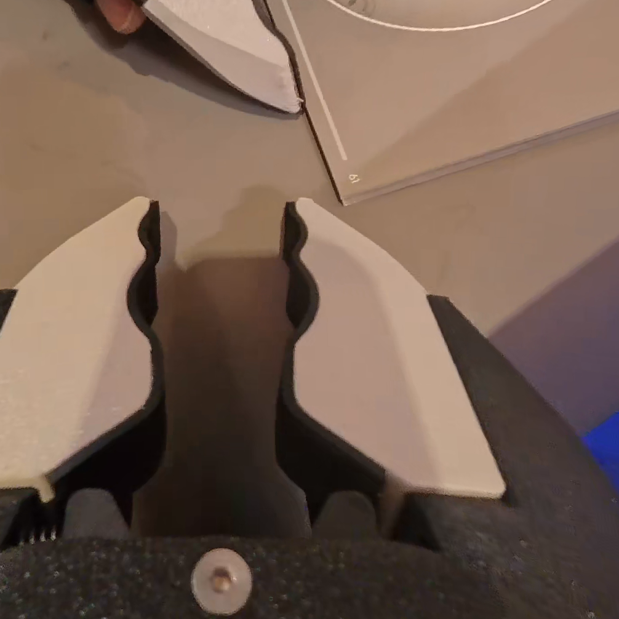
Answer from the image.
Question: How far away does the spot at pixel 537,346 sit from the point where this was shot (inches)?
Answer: approximately 5.7 inches

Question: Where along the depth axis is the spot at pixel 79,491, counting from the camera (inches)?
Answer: approximately 2.4 inches

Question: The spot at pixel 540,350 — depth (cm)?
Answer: approximately 14.5 centimetres

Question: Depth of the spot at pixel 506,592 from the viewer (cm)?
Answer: approximately 6.2 centimetres

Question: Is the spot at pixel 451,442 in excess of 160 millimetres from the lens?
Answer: no

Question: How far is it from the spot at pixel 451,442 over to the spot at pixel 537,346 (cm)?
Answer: approximately 8.0 centimetres

